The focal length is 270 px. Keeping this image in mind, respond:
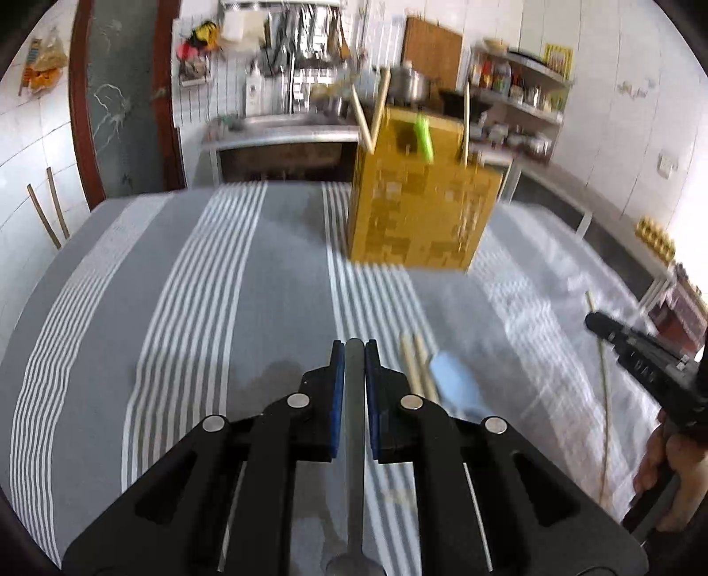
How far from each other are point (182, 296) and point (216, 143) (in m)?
0.669

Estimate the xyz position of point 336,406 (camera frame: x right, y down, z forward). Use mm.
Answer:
(-5, 36, 73)

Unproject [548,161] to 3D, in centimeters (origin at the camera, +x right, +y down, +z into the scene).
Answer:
(134.0, -82.8, 139.1)

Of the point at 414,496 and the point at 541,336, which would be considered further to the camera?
the point at 541,336

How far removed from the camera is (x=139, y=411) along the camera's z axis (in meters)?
0.142

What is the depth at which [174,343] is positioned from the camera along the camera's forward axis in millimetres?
194

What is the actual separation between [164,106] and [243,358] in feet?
4.594

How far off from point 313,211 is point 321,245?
0.080 meters

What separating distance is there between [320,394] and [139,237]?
1.206 feet

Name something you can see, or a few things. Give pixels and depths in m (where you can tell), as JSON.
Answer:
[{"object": "dark door", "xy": [119, 97]}, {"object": "yellow perforated utensil holder", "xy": [420, 213], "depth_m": 0.270}, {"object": "dark grey utensil handle", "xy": [354, 425]}]

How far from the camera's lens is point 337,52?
38.63 inches

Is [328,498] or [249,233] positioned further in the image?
[249,233]

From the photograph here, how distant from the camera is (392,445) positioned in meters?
0.061

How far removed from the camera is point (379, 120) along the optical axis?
20.4 cm

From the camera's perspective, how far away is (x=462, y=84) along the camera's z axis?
136.4 centimetres

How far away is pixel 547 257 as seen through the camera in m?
0.374

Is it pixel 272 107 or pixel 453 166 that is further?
pixel 272 107

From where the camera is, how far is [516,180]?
125.9 cm
